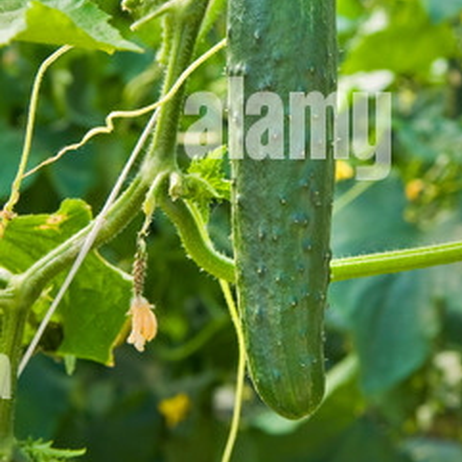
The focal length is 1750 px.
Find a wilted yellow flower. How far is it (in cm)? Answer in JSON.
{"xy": [142, 323], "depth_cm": 58.9}
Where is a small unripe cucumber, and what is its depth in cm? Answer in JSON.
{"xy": [290, 173], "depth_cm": 56.1}
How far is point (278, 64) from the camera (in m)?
0.560
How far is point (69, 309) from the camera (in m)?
0.687
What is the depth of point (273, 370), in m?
0.557
